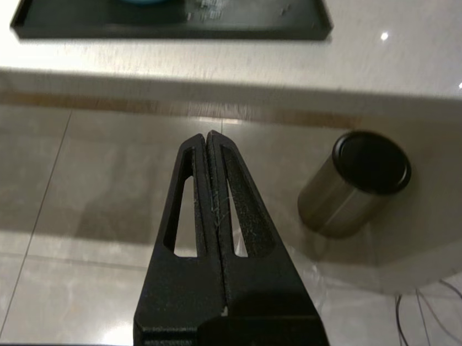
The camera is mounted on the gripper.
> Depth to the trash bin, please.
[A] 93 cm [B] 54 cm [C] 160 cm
A
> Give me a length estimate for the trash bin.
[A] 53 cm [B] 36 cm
B
